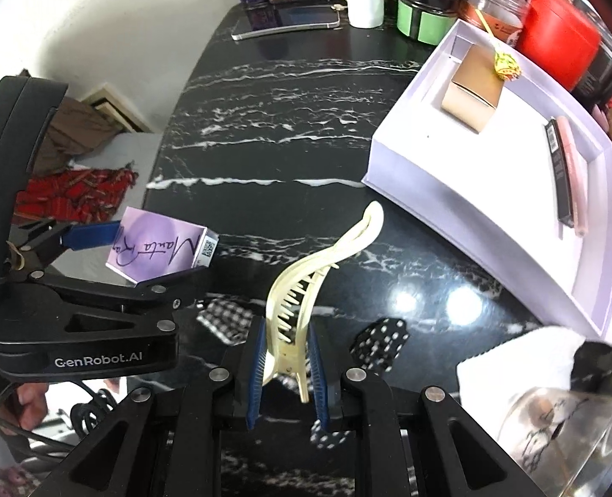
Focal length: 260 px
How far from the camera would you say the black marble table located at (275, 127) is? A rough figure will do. 210 millimeters
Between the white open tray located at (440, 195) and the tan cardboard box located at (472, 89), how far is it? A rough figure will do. 111 millimeters
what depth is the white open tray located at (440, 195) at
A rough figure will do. 134 millimeters
